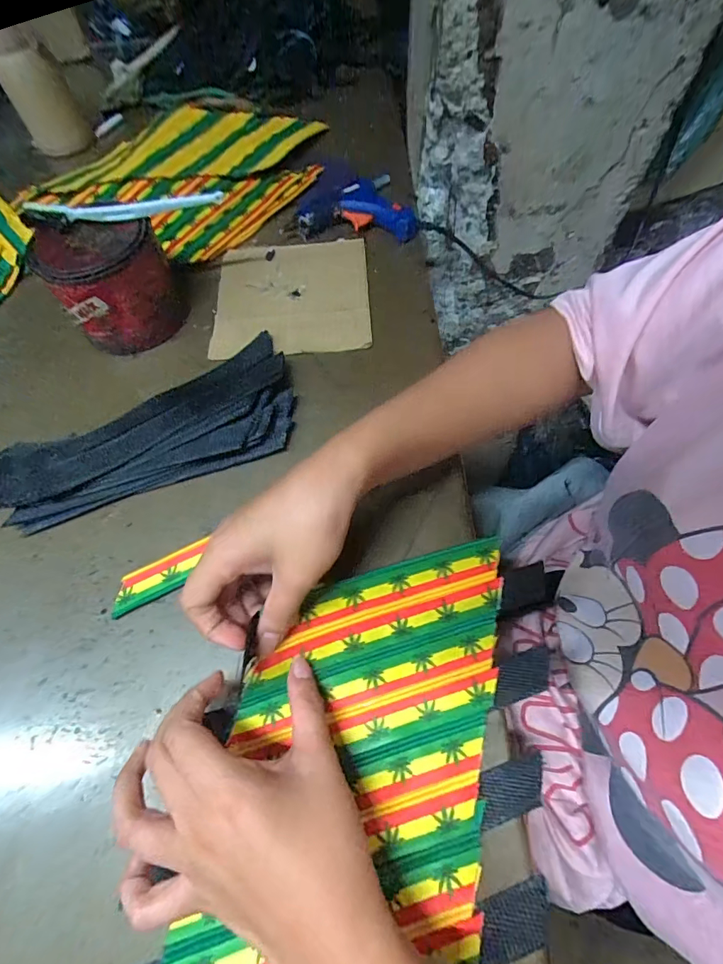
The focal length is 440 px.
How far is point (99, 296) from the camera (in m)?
0.354
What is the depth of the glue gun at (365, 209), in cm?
48.3
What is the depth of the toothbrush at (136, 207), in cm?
37.1
